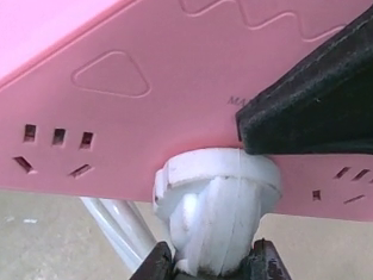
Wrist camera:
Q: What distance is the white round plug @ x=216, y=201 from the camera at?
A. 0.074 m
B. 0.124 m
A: B
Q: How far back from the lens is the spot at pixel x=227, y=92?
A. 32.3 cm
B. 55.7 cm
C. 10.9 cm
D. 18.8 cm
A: C
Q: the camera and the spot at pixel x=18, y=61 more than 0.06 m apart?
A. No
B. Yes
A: B
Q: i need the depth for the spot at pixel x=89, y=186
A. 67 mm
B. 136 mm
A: B
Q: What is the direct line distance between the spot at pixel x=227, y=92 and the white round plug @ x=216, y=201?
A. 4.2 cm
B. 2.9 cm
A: B
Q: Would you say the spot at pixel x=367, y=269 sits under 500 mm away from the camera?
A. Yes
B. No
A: A
